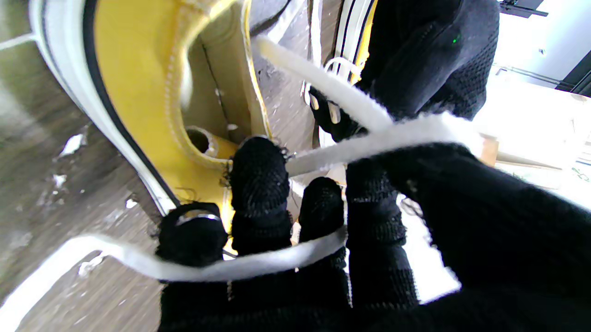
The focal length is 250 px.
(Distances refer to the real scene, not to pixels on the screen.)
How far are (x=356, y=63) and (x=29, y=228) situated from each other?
323 mm

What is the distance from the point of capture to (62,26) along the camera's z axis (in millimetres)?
78

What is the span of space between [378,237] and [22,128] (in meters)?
0.141

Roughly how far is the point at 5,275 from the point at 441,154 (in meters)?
0.172

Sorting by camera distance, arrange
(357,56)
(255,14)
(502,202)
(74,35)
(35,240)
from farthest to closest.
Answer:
(357,56) > (255,14) > (35,240) > (74,35) > (502,202)

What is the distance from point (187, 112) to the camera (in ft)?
0.490

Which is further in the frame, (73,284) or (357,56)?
(357,56)

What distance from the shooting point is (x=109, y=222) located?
142mm

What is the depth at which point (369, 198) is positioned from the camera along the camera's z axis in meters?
0.100

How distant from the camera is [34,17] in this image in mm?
82

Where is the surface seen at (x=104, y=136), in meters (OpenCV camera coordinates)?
(-0.092, -0.016, 0.121)

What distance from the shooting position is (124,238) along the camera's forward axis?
0.155 meters

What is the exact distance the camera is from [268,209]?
84 millimetres

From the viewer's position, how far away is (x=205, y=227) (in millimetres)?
82

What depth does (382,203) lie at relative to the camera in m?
0.101

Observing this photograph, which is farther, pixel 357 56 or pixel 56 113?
pixel 357 56

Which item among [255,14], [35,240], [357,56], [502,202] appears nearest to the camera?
[502,202]

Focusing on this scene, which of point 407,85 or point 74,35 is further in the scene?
point 407,85

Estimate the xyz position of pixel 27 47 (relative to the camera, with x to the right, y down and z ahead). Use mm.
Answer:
(-91, -42, 85)

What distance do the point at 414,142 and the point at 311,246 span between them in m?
0.052

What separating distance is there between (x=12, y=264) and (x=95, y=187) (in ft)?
0.141

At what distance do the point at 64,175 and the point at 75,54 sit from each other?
2.37 inches

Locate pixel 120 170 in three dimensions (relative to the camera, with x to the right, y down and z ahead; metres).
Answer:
(-0.094, 0.000, 0.137)
